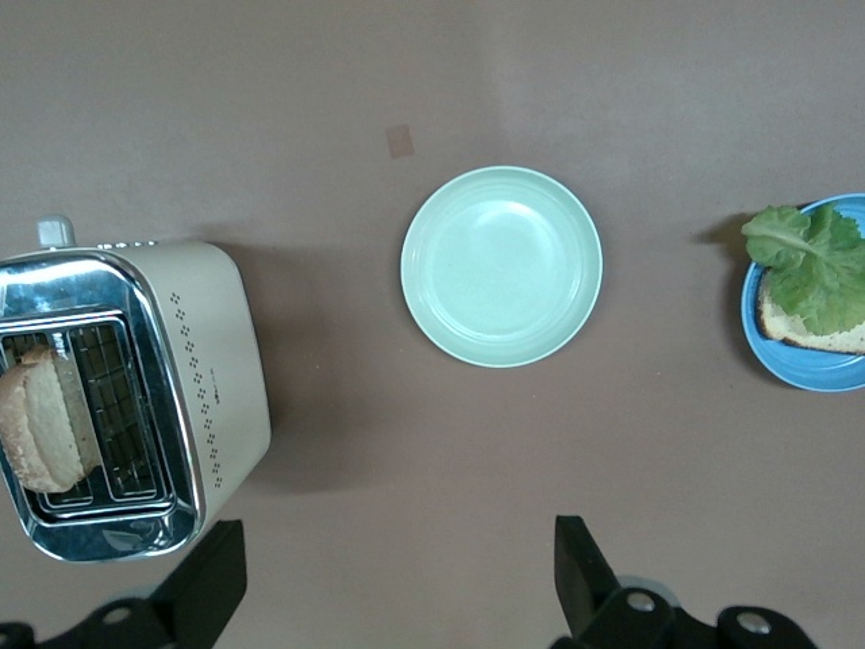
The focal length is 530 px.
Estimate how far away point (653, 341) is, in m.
0.555
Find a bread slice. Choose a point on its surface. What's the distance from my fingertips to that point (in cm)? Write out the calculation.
Where the fingertips would meet: pixel (403, 528), depth ≈ 16.4 cm
Bread slice: pixel (39, 419), depth ≈ 35.9 cm
Forward = object depth − fingertip depth = 35.9 − 16.4 = 19.5 cm
Right of the fingertips ≈ -26.5 cm
Down from the fingertips ≈ 0.0 cm
Distance = √(forward² + right² + down²) = √(19.5² + (-26.5)² + 0.0²) = 32.9 cm
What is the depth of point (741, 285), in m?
0.541
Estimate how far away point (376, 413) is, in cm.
58.0
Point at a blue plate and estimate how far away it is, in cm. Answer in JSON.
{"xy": [811, 372], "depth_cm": 54.1}
